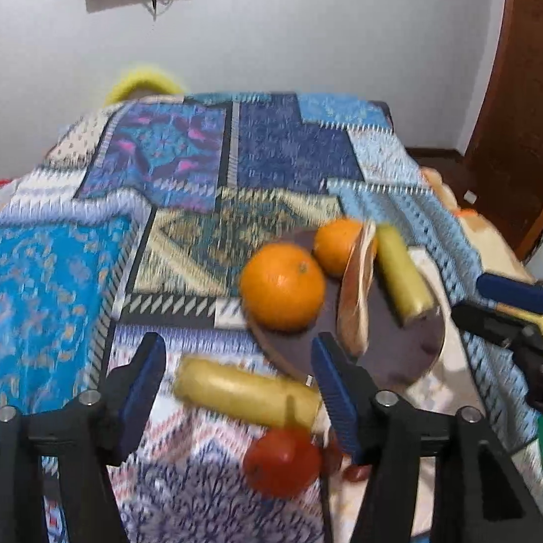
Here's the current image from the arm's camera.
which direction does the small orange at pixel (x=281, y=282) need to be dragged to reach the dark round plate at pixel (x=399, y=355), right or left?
right
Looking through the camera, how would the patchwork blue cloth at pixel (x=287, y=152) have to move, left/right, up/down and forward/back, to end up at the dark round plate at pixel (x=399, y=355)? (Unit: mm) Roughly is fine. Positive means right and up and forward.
[63, -253, -231]
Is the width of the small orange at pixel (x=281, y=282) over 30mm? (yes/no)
Yes
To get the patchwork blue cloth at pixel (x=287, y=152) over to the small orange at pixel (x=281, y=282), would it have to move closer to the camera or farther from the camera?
closer
